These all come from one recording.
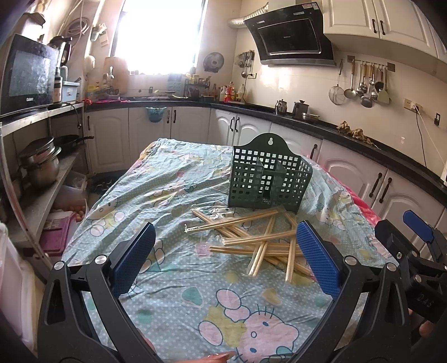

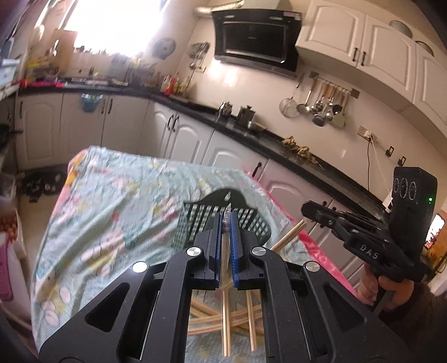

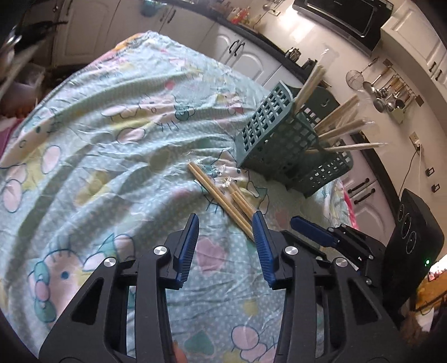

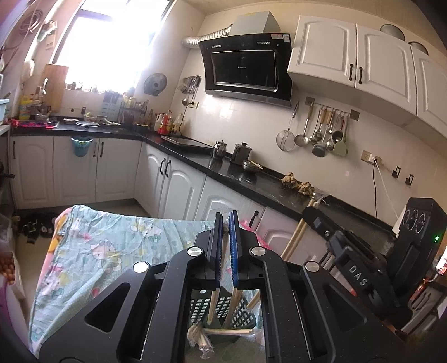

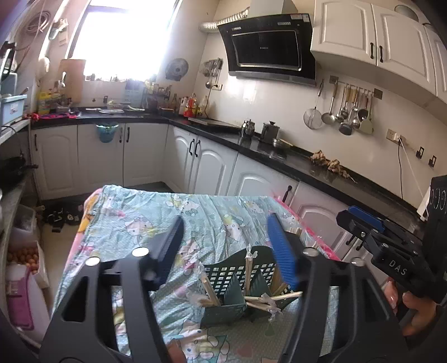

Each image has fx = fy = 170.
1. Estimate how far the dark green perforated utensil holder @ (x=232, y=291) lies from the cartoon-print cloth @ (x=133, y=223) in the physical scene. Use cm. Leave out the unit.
33.3
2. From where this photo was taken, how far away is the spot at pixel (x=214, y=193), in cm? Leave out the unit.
118.3
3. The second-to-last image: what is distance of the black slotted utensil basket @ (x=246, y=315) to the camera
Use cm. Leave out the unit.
24.8
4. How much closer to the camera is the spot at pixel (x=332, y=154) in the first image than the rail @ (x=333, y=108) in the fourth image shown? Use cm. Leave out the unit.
25.7
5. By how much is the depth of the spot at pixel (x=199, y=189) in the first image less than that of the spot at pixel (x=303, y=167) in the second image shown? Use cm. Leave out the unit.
34.0
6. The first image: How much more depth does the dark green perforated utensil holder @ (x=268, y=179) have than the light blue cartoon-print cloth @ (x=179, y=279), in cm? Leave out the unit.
14.9
